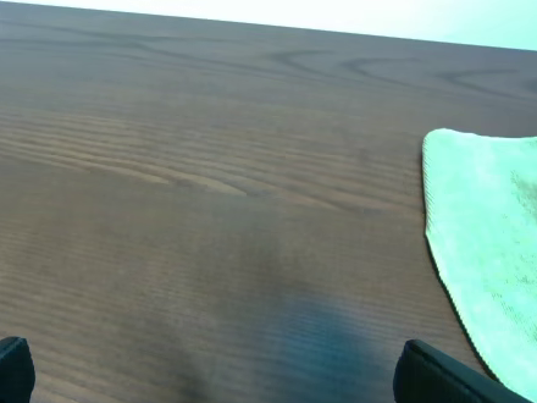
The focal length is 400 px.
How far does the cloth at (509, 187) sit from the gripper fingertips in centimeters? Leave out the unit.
34.6
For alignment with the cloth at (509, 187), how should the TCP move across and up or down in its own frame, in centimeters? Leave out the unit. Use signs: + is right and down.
[25.0, 4.8]
